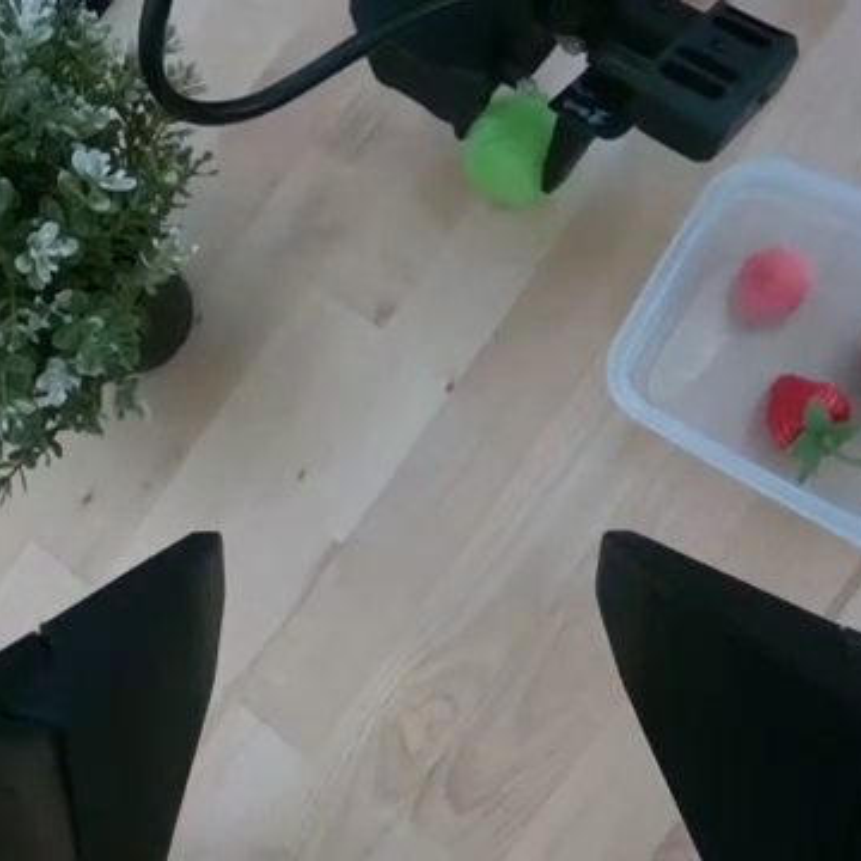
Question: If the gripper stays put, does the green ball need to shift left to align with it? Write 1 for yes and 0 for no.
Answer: 1

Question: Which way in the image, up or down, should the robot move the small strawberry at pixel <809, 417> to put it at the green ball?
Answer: up

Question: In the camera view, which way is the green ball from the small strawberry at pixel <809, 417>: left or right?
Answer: left

